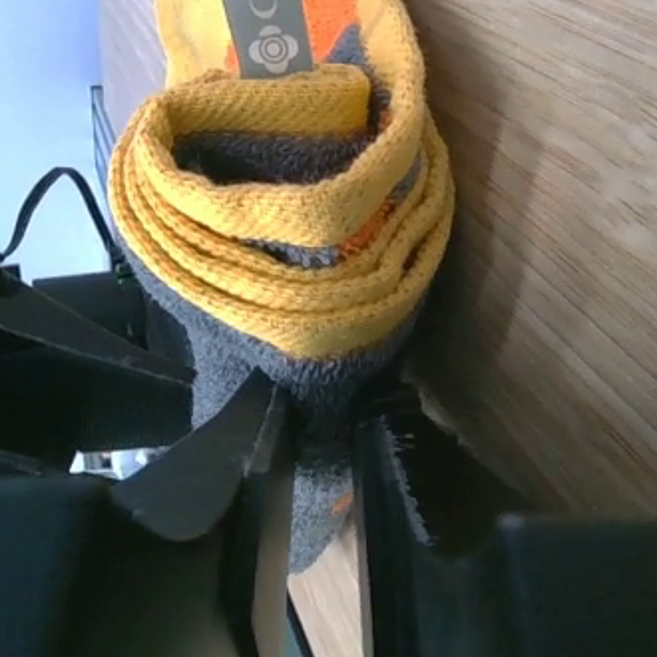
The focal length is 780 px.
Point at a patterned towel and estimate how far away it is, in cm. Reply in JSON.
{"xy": [283, 206], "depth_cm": 10.6}
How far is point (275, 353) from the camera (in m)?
0.12
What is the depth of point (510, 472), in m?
0.12
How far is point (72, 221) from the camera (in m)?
0.76
